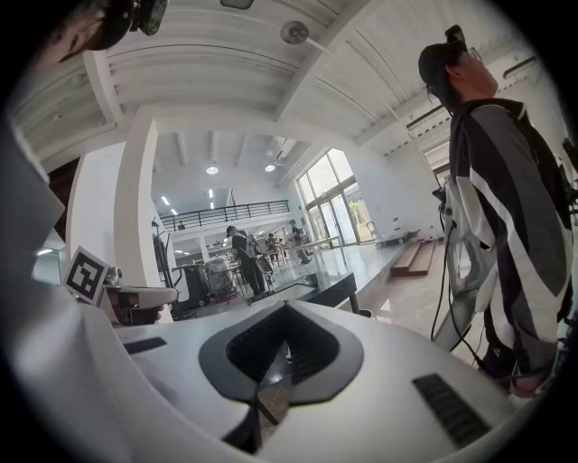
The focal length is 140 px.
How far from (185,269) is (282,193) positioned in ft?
19.777

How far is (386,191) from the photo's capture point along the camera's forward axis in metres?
3.573

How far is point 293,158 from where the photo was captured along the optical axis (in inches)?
229.03

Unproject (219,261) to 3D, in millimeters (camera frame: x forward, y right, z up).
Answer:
(2688, -1491, -690)

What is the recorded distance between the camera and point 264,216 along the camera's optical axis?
6349mm

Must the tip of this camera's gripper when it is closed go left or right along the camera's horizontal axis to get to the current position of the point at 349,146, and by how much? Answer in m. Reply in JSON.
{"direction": "right", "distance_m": 1.113}

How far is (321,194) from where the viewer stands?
5854 mm

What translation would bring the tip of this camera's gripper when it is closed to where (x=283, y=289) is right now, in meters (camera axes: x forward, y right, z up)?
(0.936, -0.044, -0.433)

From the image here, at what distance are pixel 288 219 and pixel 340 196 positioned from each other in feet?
9.626

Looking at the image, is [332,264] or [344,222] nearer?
[332,264]

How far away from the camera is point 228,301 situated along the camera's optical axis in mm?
2406

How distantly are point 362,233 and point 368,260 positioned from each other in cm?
233.5

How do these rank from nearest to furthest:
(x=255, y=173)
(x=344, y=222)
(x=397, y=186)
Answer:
(x=397, y=186) < (x=344, y=222) < (x=255, y=173)

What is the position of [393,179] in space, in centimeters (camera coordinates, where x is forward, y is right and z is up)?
(331.4, 307.8, 148.6)

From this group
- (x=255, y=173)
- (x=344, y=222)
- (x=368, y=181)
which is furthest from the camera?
(x=255, y=173)

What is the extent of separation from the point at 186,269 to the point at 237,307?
4.739 ft

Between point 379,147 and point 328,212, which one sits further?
point 328,212

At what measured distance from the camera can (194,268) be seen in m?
2.567

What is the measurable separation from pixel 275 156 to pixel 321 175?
2.174 metres

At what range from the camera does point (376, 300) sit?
1549 millimetres

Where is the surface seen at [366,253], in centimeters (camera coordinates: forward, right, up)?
(334.1, 206.5, -64.6)

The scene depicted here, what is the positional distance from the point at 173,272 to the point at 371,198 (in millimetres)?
5711

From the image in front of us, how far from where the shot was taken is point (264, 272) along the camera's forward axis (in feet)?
7.724

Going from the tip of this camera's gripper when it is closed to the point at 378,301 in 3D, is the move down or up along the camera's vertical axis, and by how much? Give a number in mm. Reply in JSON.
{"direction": "down", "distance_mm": 915}

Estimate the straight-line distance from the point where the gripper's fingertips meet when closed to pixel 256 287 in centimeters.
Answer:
239.6

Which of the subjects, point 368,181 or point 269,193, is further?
point 269,193

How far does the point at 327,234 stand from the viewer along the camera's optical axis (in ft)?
19.757
